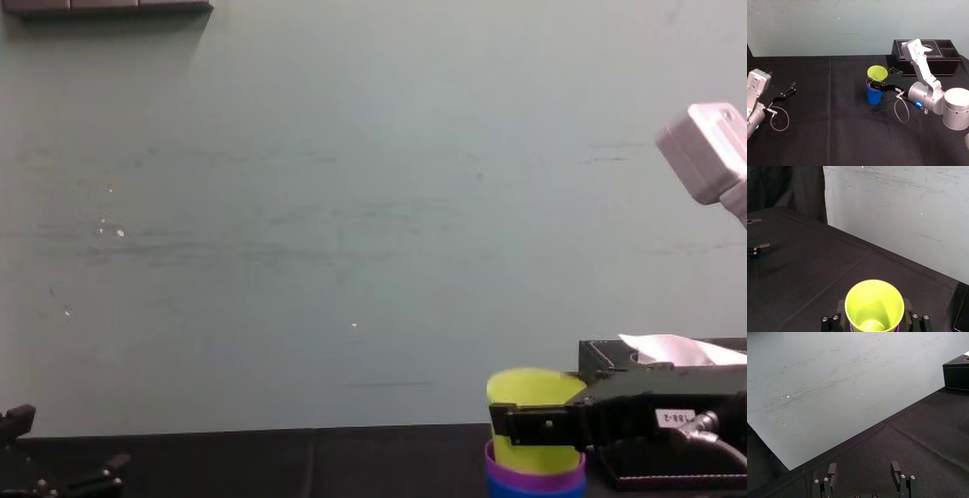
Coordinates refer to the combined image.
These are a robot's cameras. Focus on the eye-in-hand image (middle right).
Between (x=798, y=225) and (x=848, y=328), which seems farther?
(x=798, y=225)

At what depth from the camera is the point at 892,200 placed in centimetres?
68.5

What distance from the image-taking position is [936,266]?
673mm

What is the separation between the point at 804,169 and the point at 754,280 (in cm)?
59.9

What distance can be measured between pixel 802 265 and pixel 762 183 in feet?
1.660

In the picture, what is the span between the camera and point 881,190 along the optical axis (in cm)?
70.3

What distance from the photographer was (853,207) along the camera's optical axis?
86.0 cm

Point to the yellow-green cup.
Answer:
[874, 310]

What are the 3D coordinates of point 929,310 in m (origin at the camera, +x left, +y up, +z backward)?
(-0.150, -0.130, -0.310)

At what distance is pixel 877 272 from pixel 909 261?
4.17 inches

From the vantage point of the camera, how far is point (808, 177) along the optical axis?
779 mm

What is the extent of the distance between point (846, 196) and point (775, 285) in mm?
640

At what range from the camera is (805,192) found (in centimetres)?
82.2

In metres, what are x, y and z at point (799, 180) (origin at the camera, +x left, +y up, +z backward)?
(0.291, 0.342, -0.788)

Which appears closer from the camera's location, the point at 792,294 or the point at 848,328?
the point at 848,328

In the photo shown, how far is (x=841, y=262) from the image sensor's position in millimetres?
436

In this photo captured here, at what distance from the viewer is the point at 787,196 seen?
0.806m

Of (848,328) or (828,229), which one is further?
(828,229)
